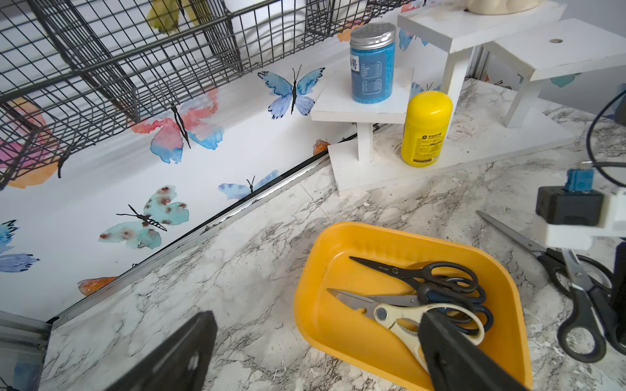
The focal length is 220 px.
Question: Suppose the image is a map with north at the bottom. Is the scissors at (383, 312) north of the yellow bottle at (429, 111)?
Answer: Yes.

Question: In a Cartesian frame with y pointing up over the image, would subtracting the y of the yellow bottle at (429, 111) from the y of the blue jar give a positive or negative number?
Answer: Positive.

